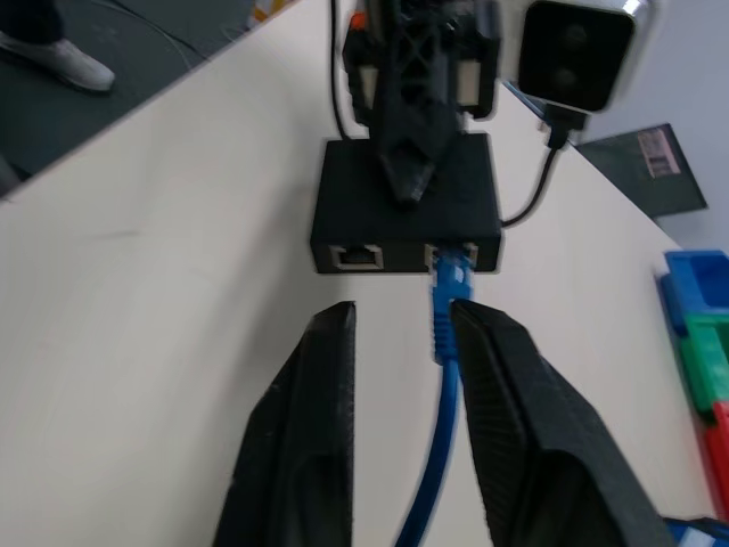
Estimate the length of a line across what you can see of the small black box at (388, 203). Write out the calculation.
Actual size ≈ 5.3 cm
Opposite edges: (316, 204), (496, 202)
Apparent size = √((496 - 316)² + (204 - 202)²) = 180 px
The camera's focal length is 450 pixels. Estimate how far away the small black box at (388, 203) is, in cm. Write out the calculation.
Depth = focal length × actual size / apparent size = 450 × 5.3 / 180 = 13.2 cm
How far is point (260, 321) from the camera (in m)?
0.22
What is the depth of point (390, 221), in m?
0.13
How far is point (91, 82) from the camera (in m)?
0.97
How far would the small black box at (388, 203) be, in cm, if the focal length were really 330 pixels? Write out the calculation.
Depth = focal length × actual size / apparent size = 330 × 5.3 / 180 = 9.7 cm
